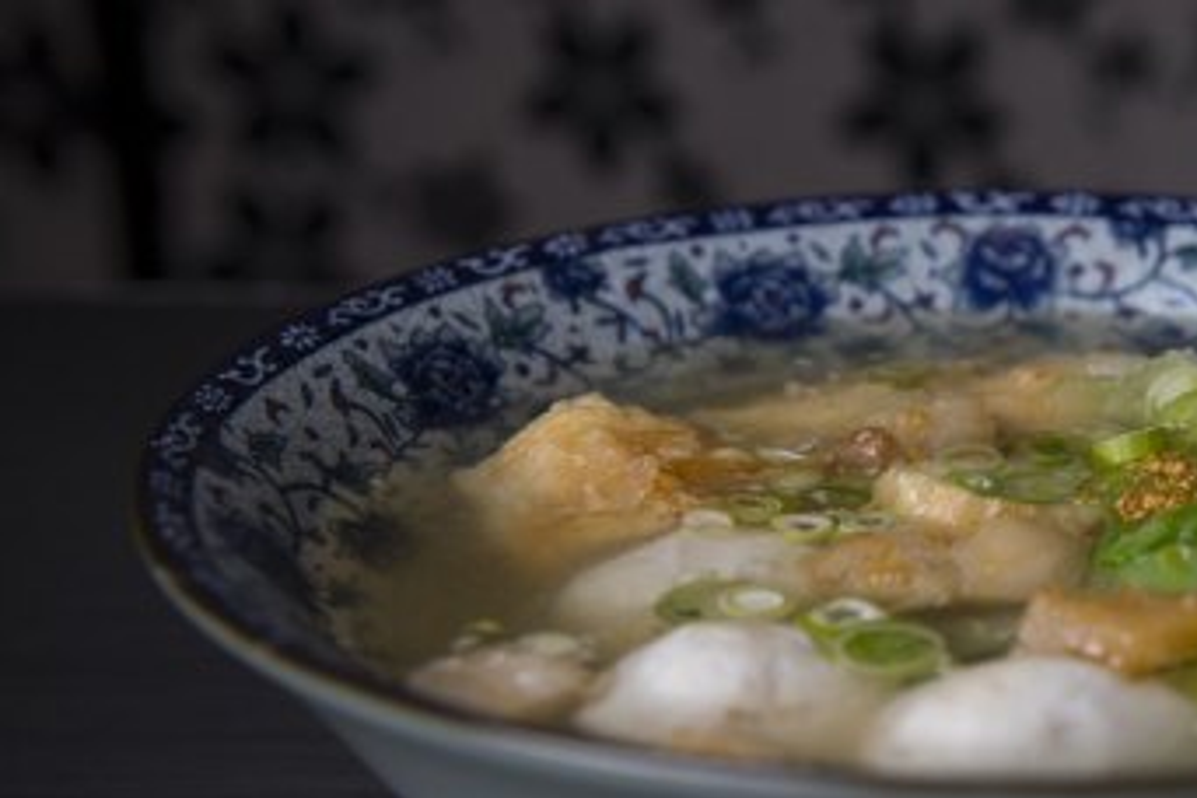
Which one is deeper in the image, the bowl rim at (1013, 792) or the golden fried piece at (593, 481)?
the golden fried piece
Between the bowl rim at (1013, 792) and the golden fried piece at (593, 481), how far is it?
16.5 cm
